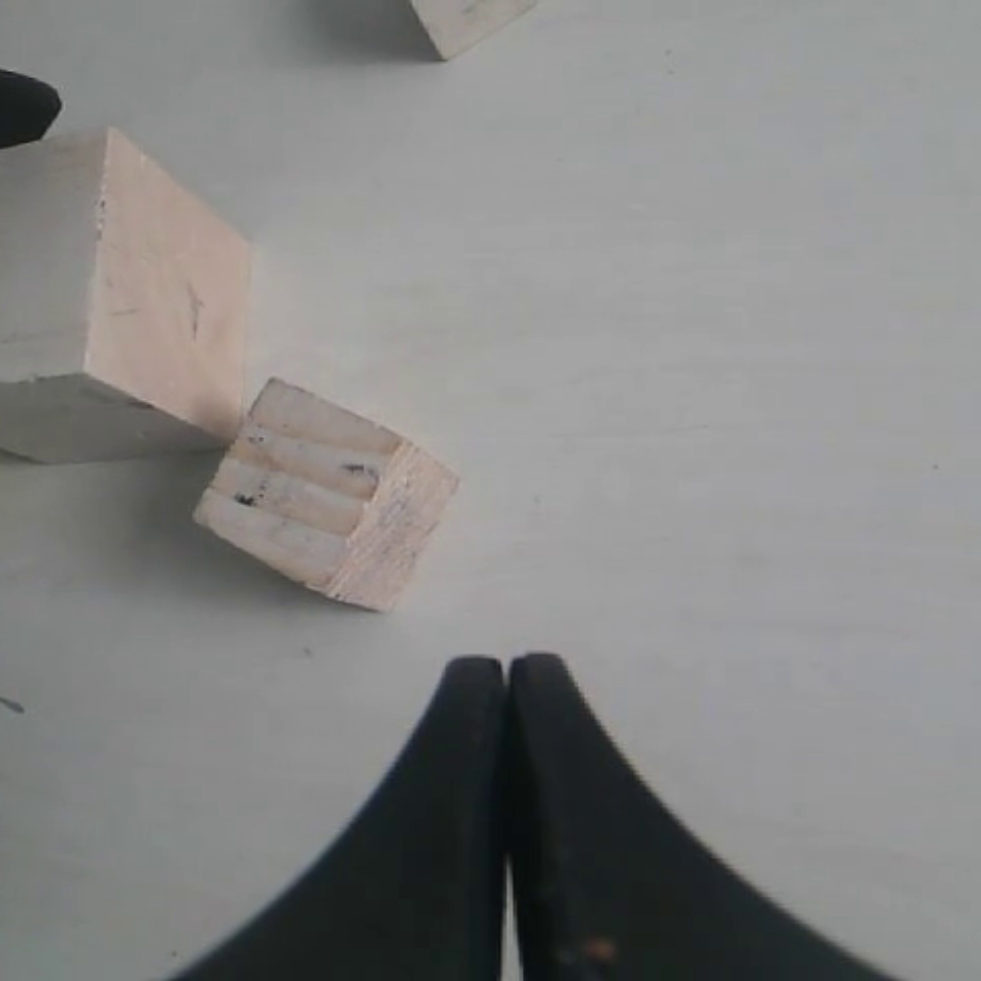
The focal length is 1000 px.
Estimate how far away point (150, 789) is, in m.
0.336
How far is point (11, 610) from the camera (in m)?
0.372
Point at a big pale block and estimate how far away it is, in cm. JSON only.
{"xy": [62, 325], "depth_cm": 28.9}
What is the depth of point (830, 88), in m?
0.324
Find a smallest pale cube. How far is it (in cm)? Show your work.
Pixel: (325, 495)
Edges: (232, 449), (421, 545)
Apparent size = √((421 − 232)² + (545 − 449)²) = 212 px
True size ≈ 6.5 cm
Depth = focal length × true size / apparent size = 1000 × 6.5 / 212 = 30.7 cm
